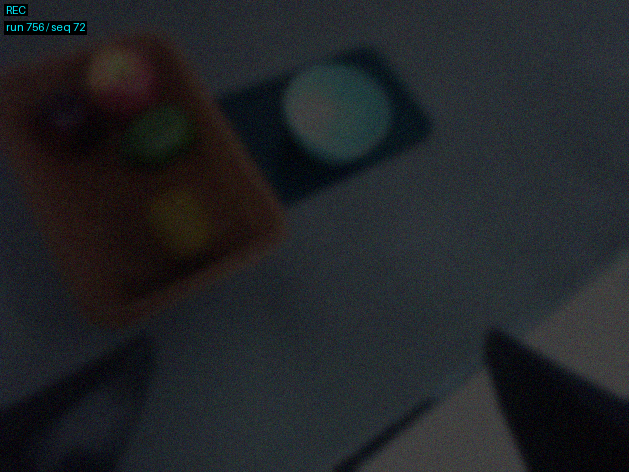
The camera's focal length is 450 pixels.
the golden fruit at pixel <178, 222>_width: 51 mm
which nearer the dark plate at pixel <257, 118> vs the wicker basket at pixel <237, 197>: The wicker basket
